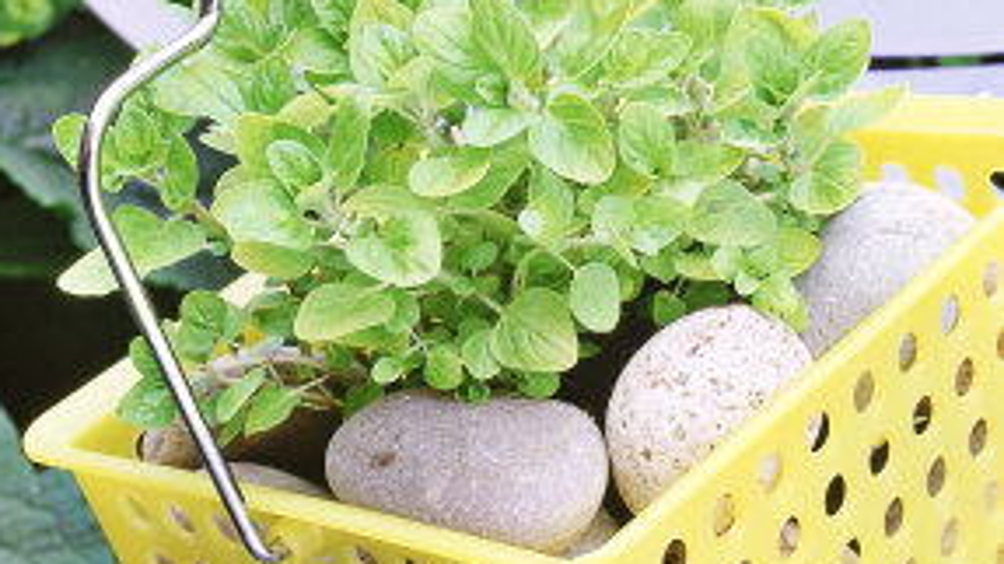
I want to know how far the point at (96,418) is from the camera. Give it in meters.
0.927 m.
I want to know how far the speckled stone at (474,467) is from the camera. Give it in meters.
0.835 m.
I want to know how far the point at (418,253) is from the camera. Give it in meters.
0.807 m.
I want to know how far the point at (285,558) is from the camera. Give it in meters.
0.839 m.
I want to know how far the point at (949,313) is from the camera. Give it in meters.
0.875 m.
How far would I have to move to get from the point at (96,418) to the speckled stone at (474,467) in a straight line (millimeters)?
139 mm.
